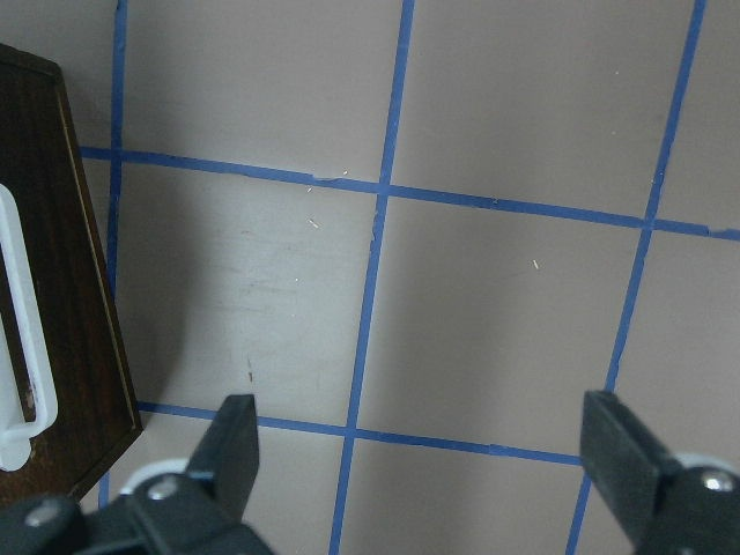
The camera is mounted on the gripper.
Prompt: my fingertips and the white handle at [16, 430]: how far apart? In centimeters, please. Leave out the unit.
Response: 31.1

